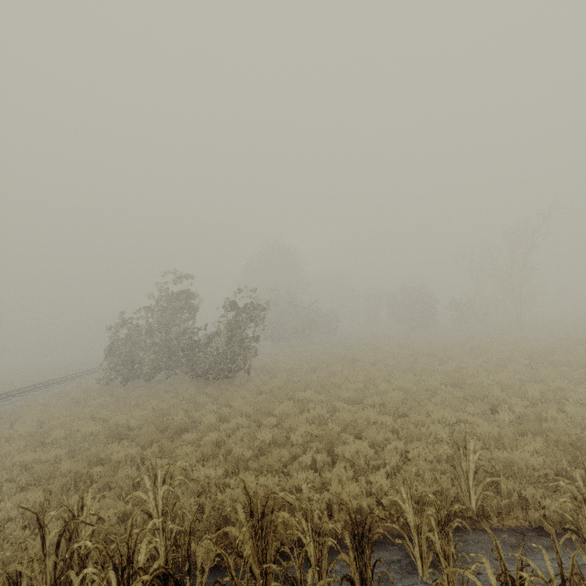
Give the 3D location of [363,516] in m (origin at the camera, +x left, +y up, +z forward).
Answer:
(-1.24, -3.97, 5.20)

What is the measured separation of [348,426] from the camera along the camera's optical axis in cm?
832

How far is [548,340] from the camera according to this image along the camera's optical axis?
736 inches

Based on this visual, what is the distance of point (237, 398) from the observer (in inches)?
491

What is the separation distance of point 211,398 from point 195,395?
0.74m

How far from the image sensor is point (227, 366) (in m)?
15.8

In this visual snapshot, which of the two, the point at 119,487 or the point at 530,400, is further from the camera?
the point at 530,400

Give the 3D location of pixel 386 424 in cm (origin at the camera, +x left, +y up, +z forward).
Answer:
(-272, -380, 848)

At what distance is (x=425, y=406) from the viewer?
32.4 ft

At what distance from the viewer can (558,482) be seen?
12.2ft

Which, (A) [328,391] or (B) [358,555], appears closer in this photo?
(B) [358,555]

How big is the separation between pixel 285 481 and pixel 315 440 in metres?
1.48

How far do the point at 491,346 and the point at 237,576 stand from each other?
63.7 ft

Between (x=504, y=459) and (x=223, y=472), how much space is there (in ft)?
18.5

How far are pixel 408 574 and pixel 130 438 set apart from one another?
919cm

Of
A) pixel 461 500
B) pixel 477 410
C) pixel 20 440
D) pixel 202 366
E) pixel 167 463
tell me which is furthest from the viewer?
pixel 202 366

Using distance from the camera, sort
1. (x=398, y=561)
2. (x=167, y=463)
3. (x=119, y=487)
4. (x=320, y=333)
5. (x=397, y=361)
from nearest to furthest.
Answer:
(x=398, y=561) < (x=119, y=487) < (x=167, y=463) < (x=397, y=361) < (x=320, y=333)

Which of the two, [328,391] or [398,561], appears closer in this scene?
[398,561]

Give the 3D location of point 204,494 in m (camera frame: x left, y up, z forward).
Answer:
(1.85, -4.23, 6.13)

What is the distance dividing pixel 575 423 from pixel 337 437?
17.0ft
